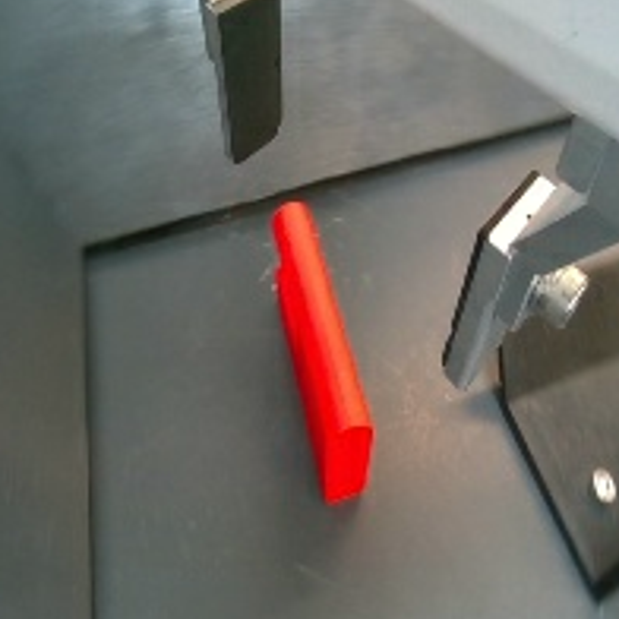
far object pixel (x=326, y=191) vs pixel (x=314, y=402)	Pixel (x=326, y=191).
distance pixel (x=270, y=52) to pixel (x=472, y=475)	17.2 cm.
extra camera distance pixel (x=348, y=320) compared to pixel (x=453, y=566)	6.7 cm.
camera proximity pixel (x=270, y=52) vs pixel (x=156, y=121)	Pixel (x=270, y=52).
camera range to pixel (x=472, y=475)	23.8 cm.
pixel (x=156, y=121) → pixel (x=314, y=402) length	17.2 cm.
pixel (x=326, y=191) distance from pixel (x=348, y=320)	8.4 cm.
